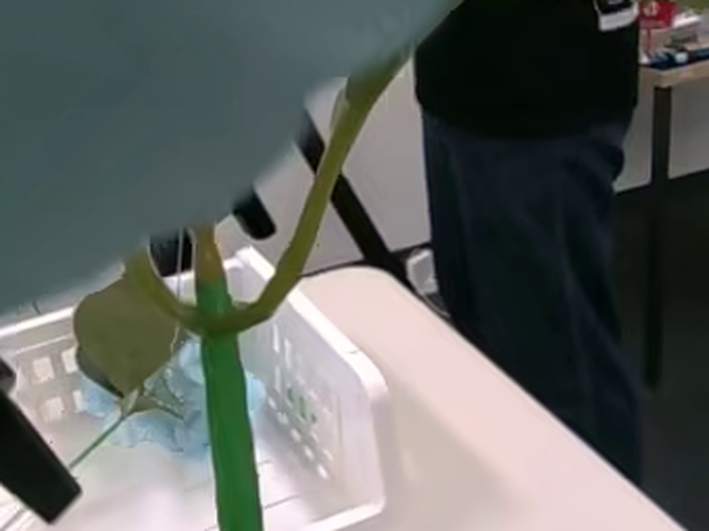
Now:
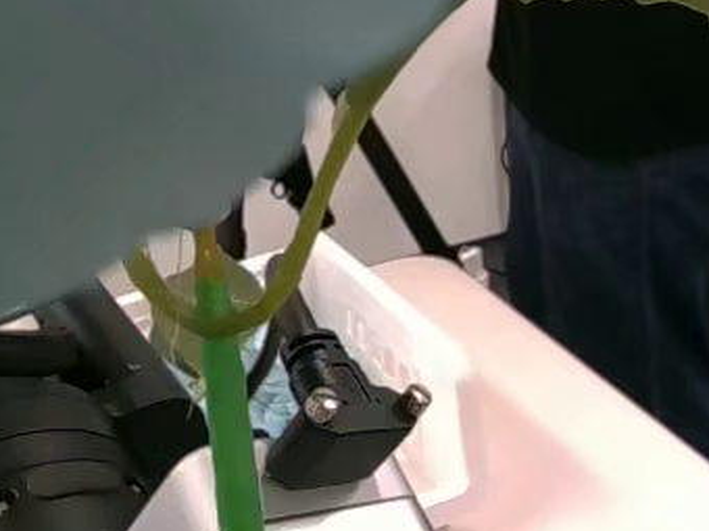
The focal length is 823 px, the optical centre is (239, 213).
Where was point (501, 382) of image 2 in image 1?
[427, 396]
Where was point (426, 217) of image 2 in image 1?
[369, 224]
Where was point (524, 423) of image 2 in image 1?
[447, 438]
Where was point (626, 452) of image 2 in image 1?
[545, 467]
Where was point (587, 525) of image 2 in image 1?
out of view
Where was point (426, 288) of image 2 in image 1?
[360, 299]
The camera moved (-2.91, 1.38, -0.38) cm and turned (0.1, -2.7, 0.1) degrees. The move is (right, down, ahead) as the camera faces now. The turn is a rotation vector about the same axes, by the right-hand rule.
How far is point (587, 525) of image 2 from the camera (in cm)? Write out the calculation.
Match in image 1: out of view, so can't triangulate
Depth by eye ≈ 53.9 cm
